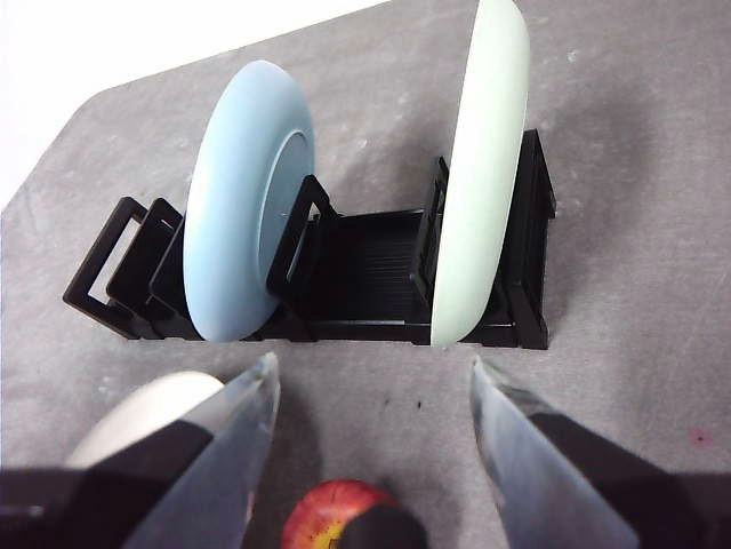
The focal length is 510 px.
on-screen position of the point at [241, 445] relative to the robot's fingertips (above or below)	below
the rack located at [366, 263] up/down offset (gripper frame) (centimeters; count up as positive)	-8
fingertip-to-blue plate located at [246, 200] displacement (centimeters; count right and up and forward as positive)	-7, 1, 17
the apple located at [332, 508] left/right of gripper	left
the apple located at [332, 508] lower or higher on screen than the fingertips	lower
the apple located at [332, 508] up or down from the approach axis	down
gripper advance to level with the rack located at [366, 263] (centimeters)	29
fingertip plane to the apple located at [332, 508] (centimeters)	9
